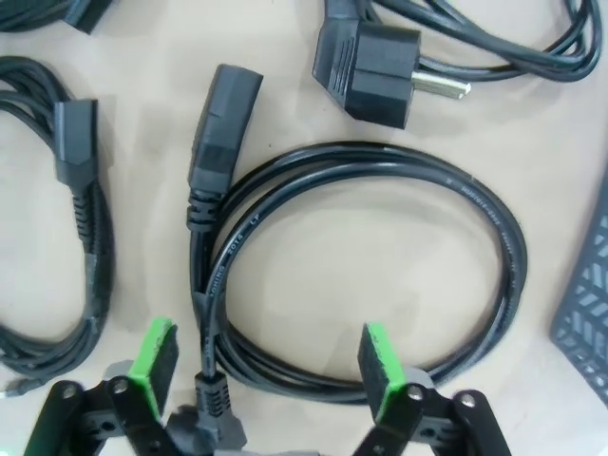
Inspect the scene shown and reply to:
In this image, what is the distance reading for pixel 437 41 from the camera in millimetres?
124

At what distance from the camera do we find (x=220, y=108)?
4.25 inches

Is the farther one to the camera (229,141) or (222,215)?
(222,215)

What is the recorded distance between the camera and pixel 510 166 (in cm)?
14.4

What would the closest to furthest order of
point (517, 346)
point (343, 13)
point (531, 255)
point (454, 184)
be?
point (343, 13) < point (454, 184) < point (531, 255) < point (517, 346)

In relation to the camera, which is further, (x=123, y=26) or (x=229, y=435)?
(x=229, y=435)

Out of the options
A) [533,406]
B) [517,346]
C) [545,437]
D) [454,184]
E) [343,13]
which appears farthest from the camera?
[545,437]

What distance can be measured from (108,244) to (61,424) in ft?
0.260

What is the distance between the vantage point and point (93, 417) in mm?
88

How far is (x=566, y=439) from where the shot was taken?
9.64 inches

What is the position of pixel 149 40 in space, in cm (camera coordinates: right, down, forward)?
(-6.2, -8.0, 11.5)

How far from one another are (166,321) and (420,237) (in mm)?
117

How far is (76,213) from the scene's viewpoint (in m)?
0.115

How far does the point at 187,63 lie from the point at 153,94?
1.9 centimetres

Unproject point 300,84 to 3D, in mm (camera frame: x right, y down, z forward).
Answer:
(-1, -60, 127)

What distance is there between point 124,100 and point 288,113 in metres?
0.069

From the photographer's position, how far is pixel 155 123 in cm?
12.7

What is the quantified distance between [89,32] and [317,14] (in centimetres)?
9.3

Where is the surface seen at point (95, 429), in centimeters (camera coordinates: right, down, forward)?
(-7.1, 6.6, 9.0)

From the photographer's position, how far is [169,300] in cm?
15.2

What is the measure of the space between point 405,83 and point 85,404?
0.147 meters

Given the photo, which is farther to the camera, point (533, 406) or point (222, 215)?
point (533, 406)

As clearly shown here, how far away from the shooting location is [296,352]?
0.548 feet
